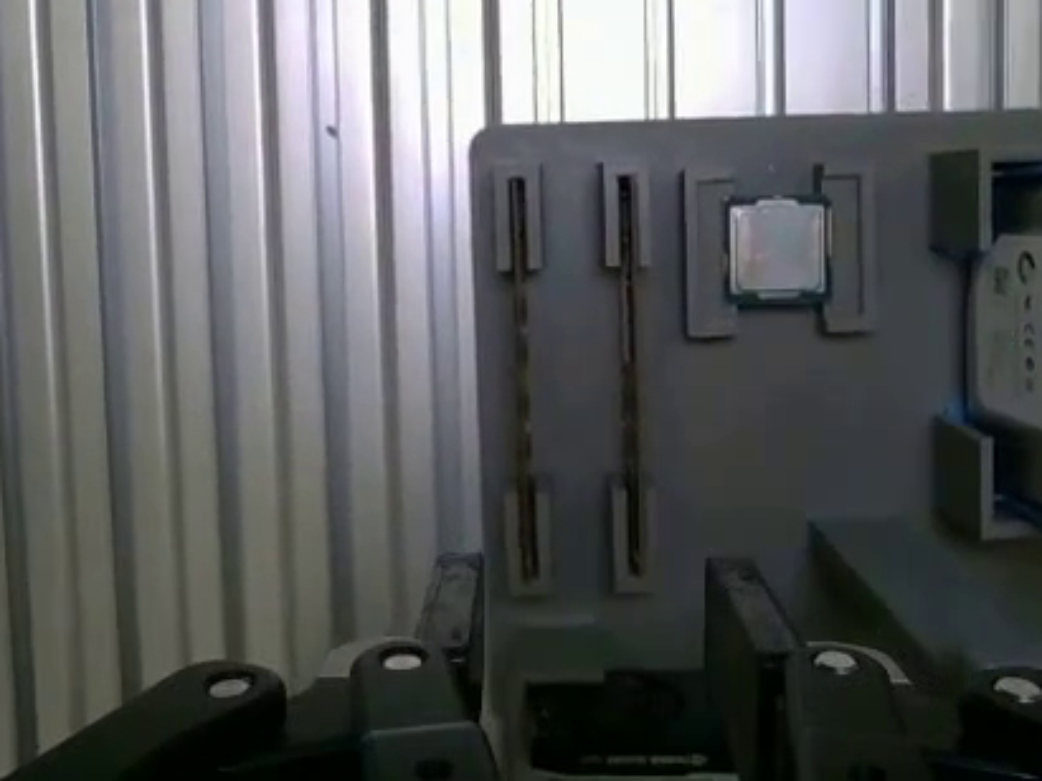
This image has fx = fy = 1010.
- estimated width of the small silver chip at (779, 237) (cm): 3.4
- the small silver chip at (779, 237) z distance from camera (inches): 13.3
